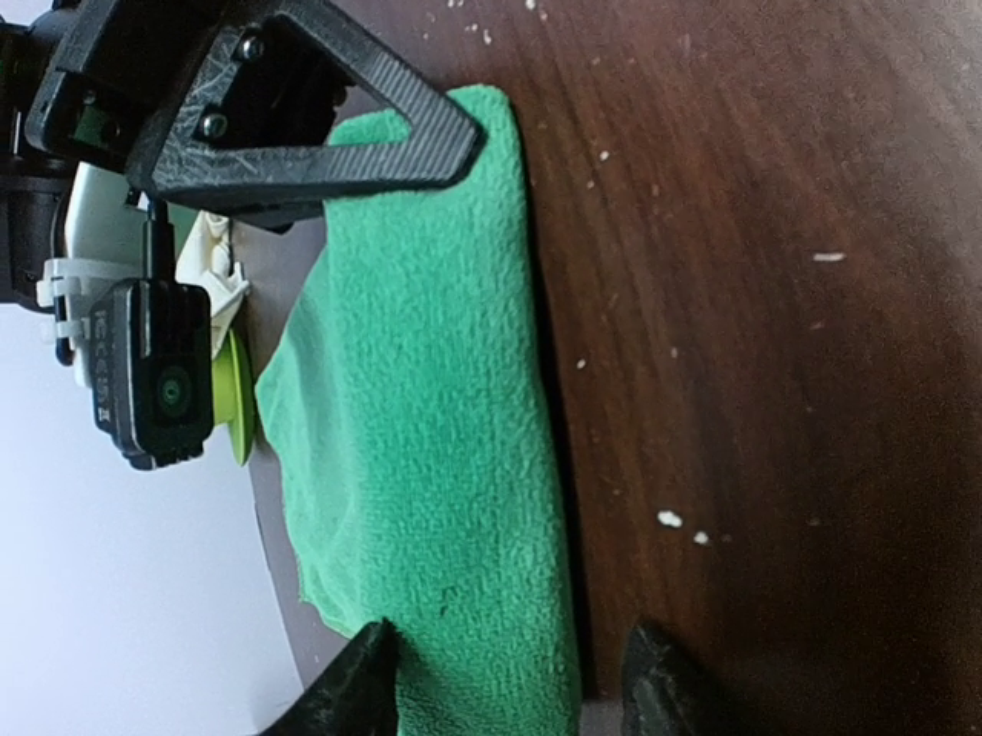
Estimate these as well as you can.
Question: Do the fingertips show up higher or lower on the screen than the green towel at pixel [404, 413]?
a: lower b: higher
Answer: a: lower

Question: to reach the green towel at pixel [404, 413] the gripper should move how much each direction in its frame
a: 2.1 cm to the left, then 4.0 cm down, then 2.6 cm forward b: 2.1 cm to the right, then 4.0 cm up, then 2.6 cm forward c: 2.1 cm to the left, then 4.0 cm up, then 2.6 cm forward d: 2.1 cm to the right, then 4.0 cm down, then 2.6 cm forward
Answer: c: 2.1 cm to the left, then 4.0 cm up, then 2.6 cm forward

